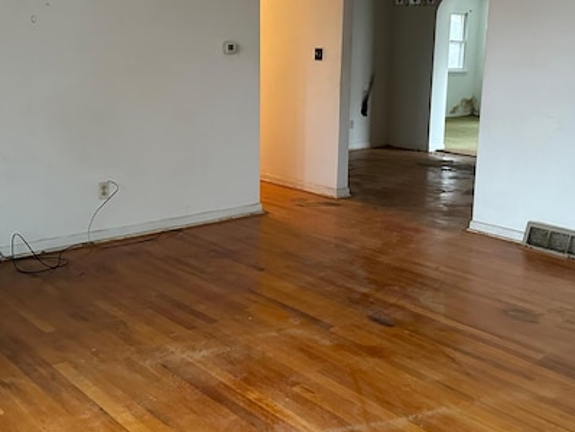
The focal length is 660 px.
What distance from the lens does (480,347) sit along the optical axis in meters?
3.10

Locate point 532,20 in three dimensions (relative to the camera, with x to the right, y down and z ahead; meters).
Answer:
(1.71, -1.36, 4.46)

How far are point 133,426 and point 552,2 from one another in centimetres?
372

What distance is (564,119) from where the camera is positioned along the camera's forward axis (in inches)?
174

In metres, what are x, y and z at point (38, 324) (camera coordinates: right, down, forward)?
(-1.22, 0.53, 3.34)

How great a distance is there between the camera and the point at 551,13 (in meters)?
4.35

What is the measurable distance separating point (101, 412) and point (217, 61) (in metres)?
3.17

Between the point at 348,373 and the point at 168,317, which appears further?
the point at 168,317

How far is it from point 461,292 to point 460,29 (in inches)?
362

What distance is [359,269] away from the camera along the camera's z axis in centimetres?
417

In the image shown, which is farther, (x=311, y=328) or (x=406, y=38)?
(x=406, y=38)

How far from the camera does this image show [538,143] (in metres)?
4.59

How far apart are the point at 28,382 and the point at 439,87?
7.21 meters

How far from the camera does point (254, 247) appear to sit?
182 inches

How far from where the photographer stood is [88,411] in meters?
2.57

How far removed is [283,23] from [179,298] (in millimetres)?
3567

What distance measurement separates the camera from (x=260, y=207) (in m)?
5.64

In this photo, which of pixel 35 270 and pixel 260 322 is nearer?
pixel 260 322

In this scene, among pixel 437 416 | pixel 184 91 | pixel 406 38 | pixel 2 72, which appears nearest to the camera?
pixel 437 416

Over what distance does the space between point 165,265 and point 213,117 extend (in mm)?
1407

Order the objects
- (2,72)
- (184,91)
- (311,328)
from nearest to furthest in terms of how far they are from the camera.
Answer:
(311,328) → (2,72) → (184,91)

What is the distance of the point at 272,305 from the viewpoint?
3.58 meters

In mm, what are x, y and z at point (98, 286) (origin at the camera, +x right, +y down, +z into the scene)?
(-1072, 399, 3866)
